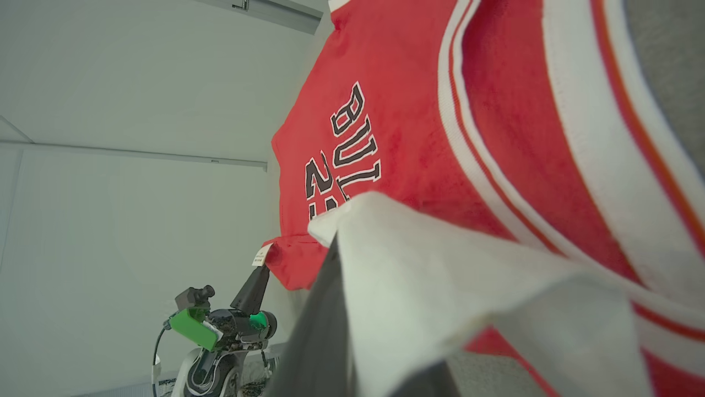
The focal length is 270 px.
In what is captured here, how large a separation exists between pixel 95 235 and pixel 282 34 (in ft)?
3.178

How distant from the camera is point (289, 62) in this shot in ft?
2.636

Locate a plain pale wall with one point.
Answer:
(137, 83)

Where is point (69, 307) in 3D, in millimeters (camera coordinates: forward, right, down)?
(878, -956, 373)

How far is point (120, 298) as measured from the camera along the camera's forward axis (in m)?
0.958

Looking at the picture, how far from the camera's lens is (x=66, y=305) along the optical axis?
2.870ft

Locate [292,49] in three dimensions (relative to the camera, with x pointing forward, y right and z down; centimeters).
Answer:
(76.2, -16.4, -41.6)

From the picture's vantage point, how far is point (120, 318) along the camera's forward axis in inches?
37.20

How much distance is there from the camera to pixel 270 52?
76.0 centimetres

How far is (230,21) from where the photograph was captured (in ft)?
2.158

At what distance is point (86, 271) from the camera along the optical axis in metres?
0.922

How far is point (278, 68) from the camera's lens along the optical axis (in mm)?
822
